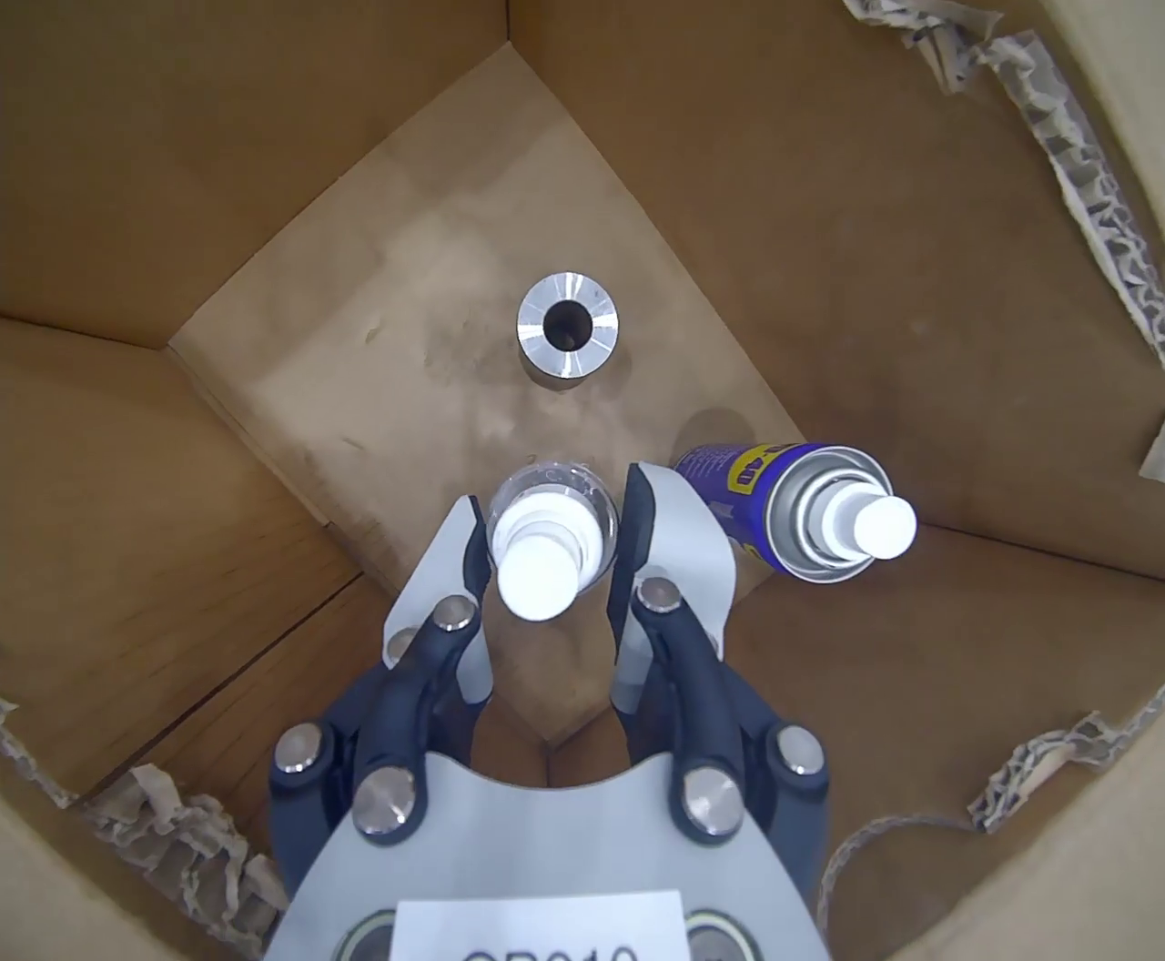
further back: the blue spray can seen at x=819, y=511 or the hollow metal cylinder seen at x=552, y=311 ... The hollow metal cylinder.
